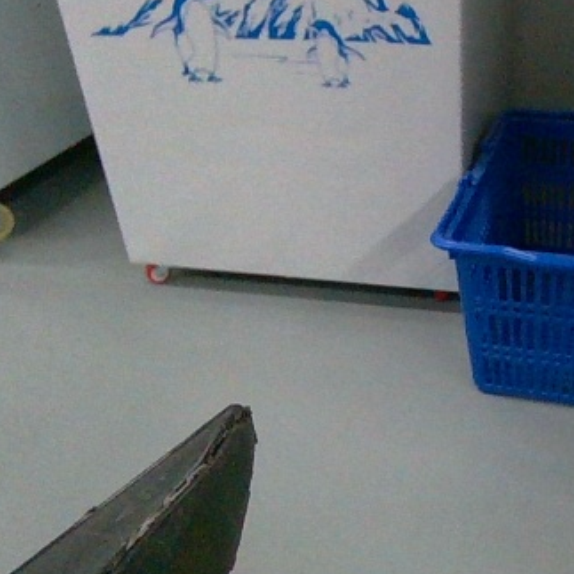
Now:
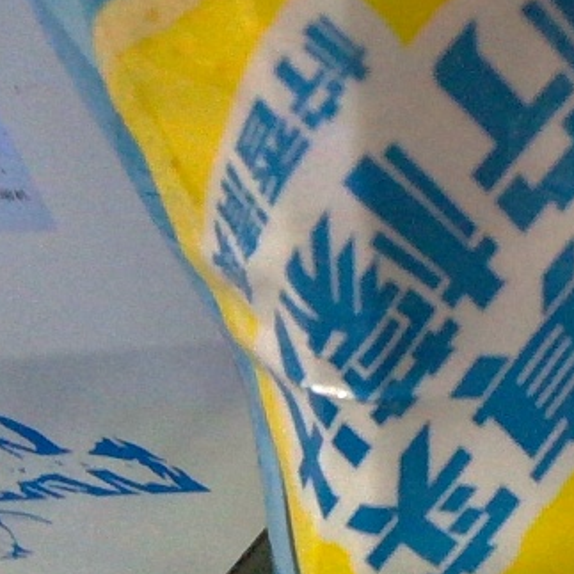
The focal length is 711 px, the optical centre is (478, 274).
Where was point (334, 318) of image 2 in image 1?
out of view
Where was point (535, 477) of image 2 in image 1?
out of view
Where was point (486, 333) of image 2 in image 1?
out of view
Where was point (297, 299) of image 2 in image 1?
out of view
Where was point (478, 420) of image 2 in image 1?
out of view
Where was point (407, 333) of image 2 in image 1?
out of view
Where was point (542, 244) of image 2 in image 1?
out of view
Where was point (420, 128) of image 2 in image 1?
out of view
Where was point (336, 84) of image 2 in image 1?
out of view
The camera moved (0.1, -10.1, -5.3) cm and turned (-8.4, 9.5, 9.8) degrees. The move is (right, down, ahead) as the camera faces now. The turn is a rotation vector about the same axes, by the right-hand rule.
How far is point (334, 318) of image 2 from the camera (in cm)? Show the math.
Match in image 1: out of view, so can't triangulate
Depth ≈ 5.8 cm
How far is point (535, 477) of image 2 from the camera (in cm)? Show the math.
Match in image 1: out of view, so can't triangulate
Depth ≈ 6.1 cm
